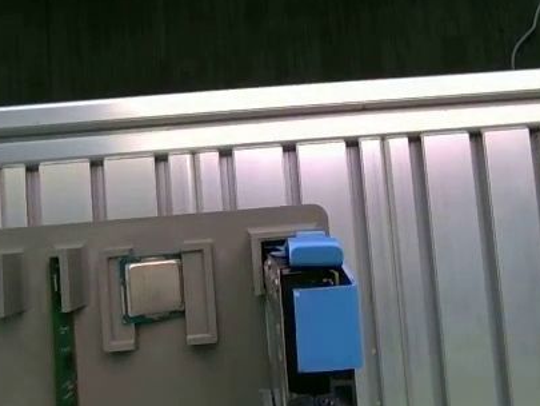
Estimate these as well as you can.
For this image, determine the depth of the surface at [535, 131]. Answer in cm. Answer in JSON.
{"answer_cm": 33.5}

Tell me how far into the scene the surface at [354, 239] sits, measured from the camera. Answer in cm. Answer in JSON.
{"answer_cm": 32.4}

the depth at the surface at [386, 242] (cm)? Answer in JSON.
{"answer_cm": 32.4}

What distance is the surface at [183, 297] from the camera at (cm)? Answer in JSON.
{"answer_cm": 30.7}

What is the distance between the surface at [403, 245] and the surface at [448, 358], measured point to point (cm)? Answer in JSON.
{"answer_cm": 7.4}

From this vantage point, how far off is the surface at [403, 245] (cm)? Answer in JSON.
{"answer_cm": 32.5}

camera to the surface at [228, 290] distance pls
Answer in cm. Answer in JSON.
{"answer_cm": 31.2}

